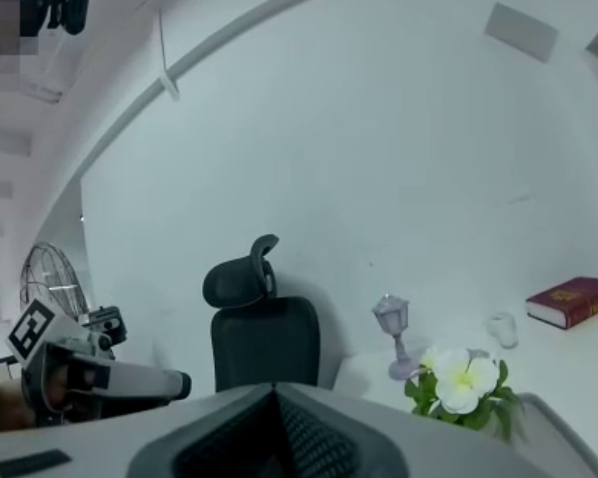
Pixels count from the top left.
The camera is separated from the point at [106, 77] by 114.2 cm.
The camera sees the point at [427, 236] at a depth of 60.3 cm.
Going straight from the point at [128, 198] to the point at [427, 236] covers 132.5 cm.
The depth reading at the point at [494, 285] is 52.5 cm.
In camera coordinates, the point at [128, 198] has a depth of 102.6 cm.
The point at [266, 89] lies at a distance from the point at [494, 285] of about 96.9 cm.
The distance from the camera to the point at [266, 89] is 78.9 cm.
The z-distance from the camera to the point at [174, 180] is 91.3 cm.
